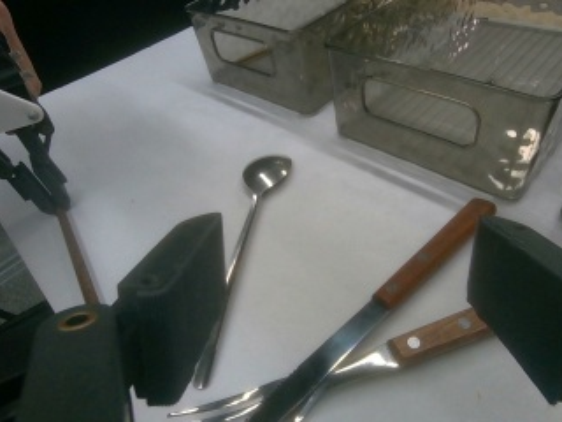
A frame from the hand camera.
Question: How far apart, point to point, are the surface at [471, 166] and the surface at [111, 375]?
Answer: Roughly 23.6 centimetres.

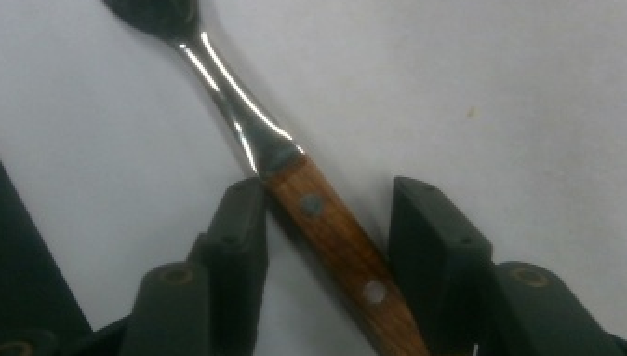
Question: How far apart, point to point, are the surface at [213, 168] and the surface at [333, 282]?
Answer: Roughly 4.6 centimetres.

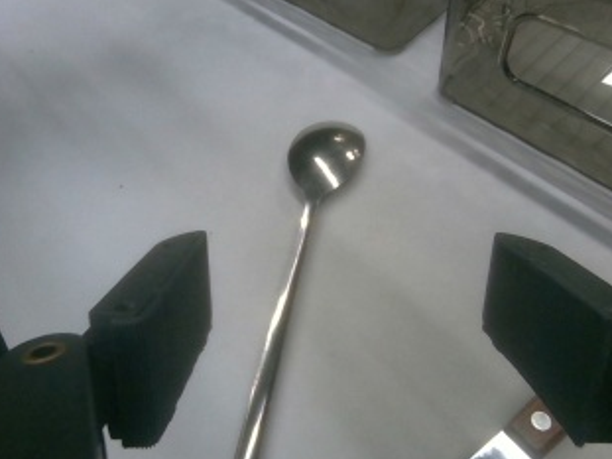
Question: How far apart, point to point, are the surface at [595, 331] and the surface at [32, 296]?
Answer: Roughly 21.9 centimetres.

